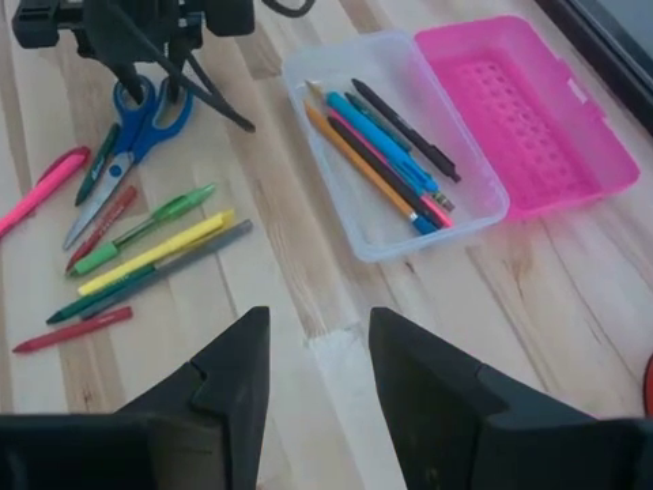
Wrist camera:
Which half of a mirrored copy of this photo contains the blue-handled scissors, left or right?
right
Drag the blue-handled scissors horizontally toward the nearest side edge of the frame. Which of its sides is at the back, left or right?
right
